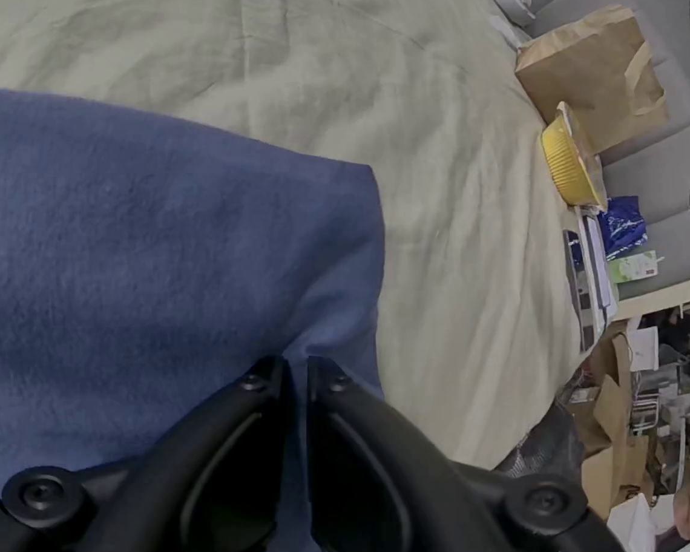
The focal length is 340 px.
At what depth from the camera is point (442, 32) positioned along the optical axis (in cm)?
32.7

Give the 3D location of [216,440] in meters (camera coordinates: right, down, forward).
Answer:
(-0.028, 0.039, 0.071)

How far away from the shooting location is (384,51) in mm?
233

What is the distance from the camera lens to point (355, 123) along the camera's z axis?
0.190 meters

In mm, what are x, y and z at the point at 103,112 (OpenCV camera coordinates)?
(-86, -56, 92)

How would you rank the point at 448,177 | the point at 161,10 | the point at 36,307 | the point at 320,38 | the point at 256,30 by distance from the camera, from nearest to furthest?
the point at 36,307
the point at 161,10
the point at 256,30
the point at 320,38
the point at 448,177

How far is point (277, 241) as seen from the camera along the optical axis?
0.130 m

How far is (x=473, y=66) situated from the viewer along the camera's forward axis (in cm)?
35.6

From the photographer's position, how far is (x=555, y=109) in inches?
19.65

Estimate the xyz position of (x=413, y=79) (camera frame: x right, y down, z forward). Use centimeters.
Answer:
(6.1, -15.9, 25.0)

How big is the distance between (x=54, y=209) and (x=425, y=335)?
0.609ft

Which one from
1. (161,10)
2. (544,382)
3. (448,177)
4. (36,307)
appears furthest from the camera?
(544,382)

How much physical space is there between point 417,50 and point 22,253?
0.333 meters

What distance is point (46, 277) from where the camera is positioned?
78 mm

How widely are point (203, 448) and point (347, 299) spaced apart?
94 millimetres

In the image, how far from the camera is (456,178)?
0.828 ft

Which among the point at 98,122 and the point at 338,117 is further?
the point at 338,117

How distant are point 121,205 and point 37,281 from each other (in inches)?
1.48

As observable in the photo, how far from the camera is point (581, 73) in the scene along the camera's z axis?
421 mm

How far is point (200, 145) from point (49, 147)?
0.189 feet

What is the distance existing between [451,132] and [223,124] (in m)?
0.205

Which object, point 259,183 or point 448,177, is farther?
point 448,177

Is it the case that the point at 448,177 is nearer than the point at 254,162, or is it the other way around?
the point at 254,162
